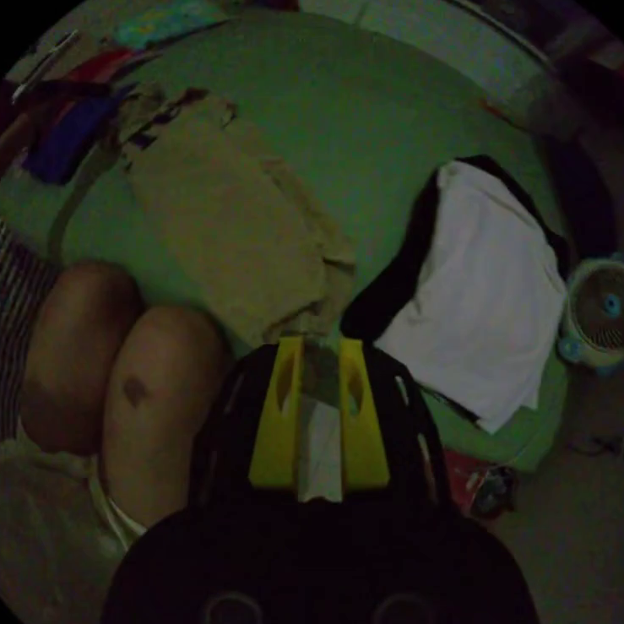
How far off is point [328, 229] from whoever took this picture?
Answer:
Roughly 412 millimeters
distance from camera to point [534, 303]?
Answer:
Roughly 284 millimeters
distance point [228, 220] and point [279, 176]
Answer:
Roughly 132 millimeters
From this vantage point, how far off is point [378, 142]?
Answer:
Roughly 489 millimeters
